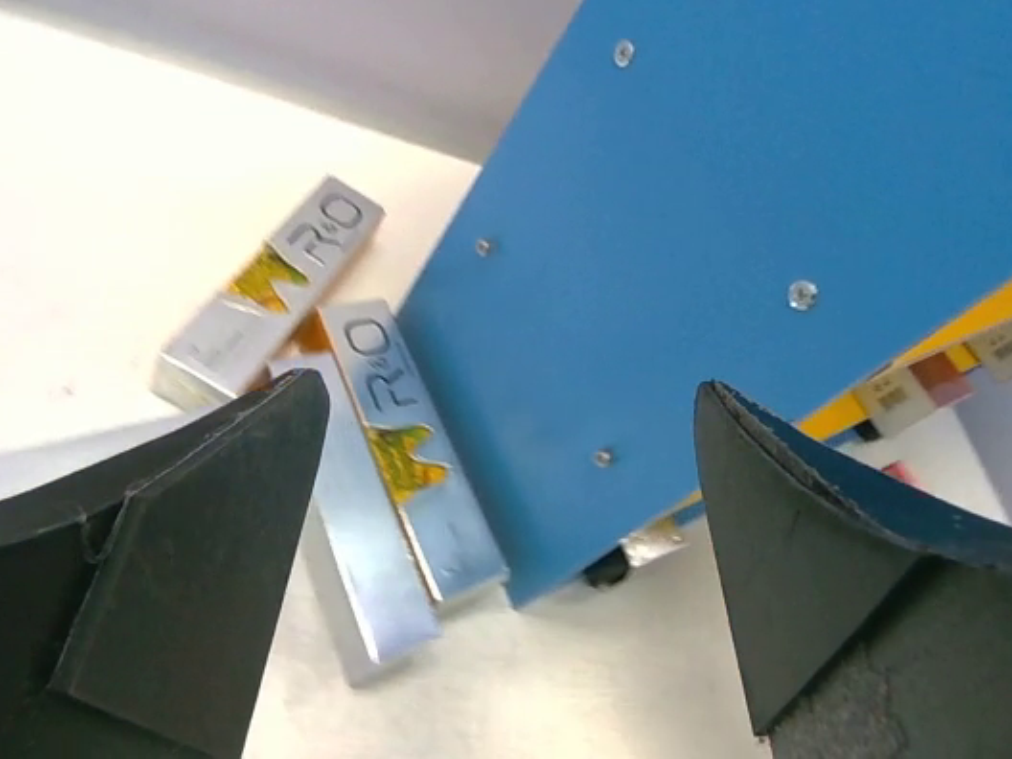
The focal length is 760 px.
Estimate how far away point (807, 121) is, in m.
0.256
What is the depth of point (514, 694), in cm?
41.1
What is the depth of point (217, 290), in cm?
42.6
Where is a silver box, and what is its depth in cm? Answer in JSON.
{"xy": [219, 355], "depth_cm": 40.2}
